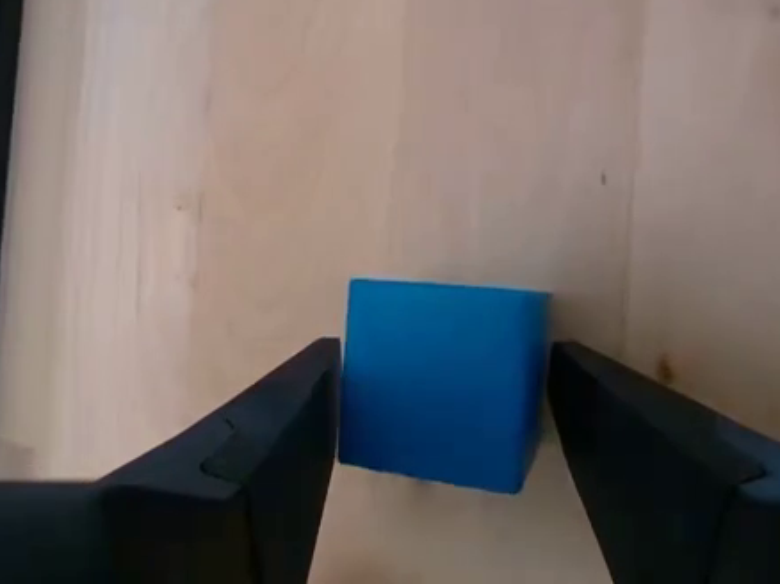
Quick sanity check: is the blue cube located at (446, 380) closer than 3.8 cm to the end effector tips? yes
